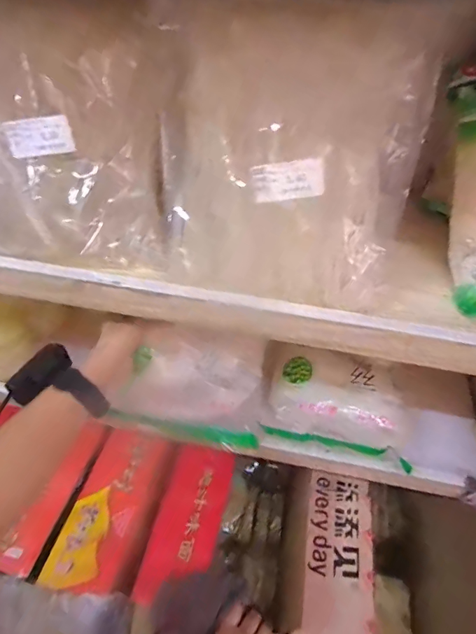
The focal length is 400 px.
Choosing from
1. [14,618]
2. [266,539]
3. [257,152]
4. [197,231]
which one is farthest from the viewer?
[266,539]

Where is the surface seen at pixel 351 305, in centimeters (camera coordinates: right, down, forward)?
(10.7, -1.1, 38.3)

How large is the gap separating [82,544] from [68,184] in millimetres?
506

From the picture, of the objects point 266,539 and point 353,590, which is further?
point 266,539

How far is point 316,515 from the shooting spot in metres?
0.619

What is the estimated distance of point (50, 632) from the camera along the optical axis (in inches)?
19.98

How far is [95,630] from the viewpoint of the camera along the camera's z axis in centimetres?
52.1

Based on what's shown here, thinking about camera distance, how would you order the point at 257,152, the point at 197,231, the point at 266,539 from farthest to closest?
the point at 266,539 → the point at 197,231 → the point at 257,152

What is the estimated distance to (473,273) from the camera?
0.418 m

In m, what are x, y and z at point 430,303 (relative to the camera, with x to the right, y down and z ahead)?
(0.194, -0.014, 0.406)

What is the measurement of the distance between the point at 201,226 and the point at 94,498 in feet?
1.614

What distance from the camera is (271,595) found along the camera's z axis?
67.5cm

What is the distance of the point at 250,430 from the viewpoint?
0.568 metres

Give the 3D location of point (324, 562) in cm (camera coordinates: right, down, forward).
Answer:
(12.2, 34.8, 57.0)

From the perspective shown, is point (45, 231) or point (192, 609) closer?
point (45, 231)

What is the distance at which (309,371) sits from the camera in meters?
0.585

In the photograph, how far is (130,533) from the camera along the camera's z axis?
613 mm

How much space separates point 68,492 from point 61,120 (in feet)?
1.726

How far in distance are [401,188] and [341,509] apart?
488mm

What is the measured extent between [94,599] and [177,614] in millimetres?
121

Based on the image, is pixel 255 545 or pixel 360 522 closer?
pixel 360 522

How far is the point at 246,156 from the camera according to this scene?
0.348 metres

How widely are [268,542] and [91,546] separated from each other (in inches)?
12.41
